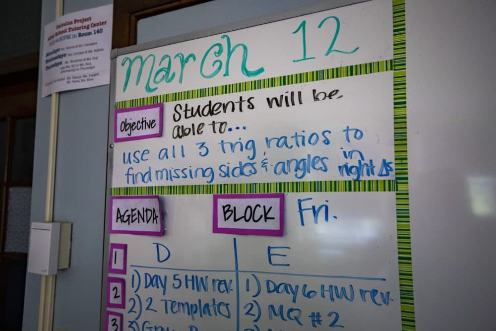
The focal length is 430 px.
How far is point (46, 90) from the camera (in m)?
1.39
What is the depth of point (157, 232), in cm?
111.5
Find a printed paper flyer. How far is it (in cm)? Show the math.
Position in the image: (77, 51)
Opposite edges: (45, 96), (106, 5)
Size in the image = sqrt((106 - 45)**2 + (96 - 5)**2) = 110 px
Physical size ~ 33.4 cm
Depth = focal length * physical size / size in the image = 430 * 33.4 / 110 = 130.6 cm
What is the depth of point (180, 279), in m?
1.09
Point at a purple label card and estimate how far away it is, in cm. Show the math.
Position in the image: (249, 214)
Opposite edges: (213, 213), (283, 214)
Size in the image = sqrt((283 - 213)**2 + (214 - 213)**2) = 70 px
Physical size ~ 16.7 cm
Depth = focal length * physical size / size in the image = 430 * 16.7 / 70 = 102.6 cm
